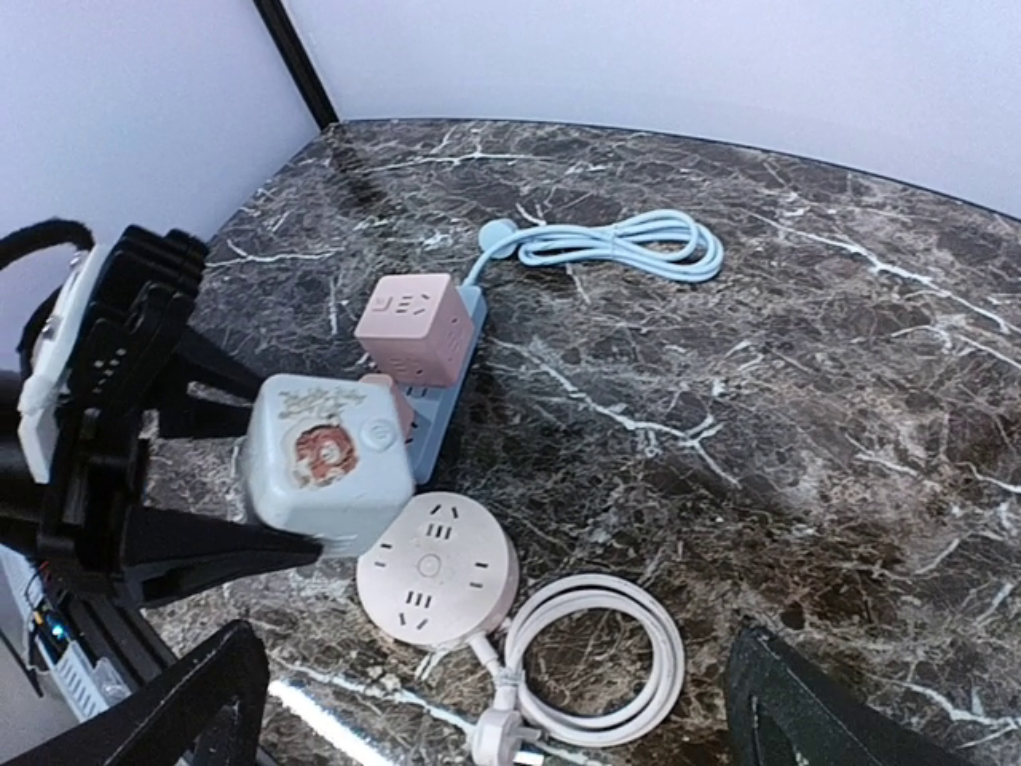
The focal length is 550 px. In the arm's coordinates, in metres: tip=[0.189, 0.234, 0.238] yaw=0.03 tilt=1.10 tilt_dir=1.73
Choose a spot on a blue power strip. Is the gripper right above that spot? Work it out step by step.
Blue power strip: pixel (434, 406)
Spot straight below the gripper: (595, 708)
Gap right in the image ~ -0.098 m
Gap up in the image ~ 0.209 m
Image right, in the arm's axes = (cos(yaw), sin(yaw)) = (cos(0.03), sin(0.03)) = (1.000, 0.030)
Image up, in the arm's axes = (-sin(yaw), cos(yaw)) = (-0.030, 1.000)
Move = gap right * image right + gap up * image up = -0.098 * (1.000, 0.030) + 0.209 * (-0.030, 1.000) = (-0.104, 0.206) m
Goal = tip + move = (0.189, 0.234) + (-0.104, 0.206) = (0.085, 0.440) m
Length of the move = sqrt((-0.104)**2 + 0.206**2) = 0.231 m
Lined up (within 0.02 m)? 0.231 >= 0.02, so no
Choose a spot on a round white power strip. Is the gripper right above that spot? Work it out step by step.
Round white power strip: pixel (437, 581)
Spot straight below the gripper: (595, 708)
Gap right in the image ~ -0.088 m
Gap up in the image ~ 0.079 m
Image right, in the arm's axes = (cos(yaw), sin(yaw)) = (cos(0.03), sin(0.03)) = (1.000, 0.030)
Image up, in the arm's axes = (-sin(yaw), cos(yaw)) = (-0.030, 1.000)
Move = gap right * image right + gap up * image up = -0.088 * (1.000, 0.030) + 0.079 * (-0.030, 1.000) = (-0.090, 0.076) m
Goal = tip + move = (0.189, 0.234) + (-0.090, 0.076) = (0.099, 0.310) m
Length of the move = sqrt((-0.090)**2 + 0.076**2) = 0.118 m
Lined up (within 0.02 m)? 0.118 >= 0.02, so no
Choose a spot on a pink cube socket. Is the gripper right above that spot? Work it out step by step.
Pink cube socket: pixel (412, 327)
Spot straight below the gripper: (595, 708)
Gap right in the image ~ -0.094 m
Gap up in the image ~ 0.232 m
Image right, in the arm's axes = (cos(yaw), sin(yaw)) = (cos(0.03), sin(0.03)) = (1.000, 0.030)
Image up, in the arm's axes = (-sin(yaw), cos(yaw)) = (-0.030, 1.000)
Move = gap right * image right + gap up * image up = -0.094 * (1.000, 0.030) + 0.232 * (-0.030, 1.000) = (-0.101, 0.229) m
Goal = tip + move = (0.189, 0.234) + (-0.101, 0.229) = (0.088, 0.463) m
Length of the move = sqrt((-0.101)**2 + 0.229**2) = 0.250 m
Lined up (within 0.02 m)? 0.250 >= 0.02, so no
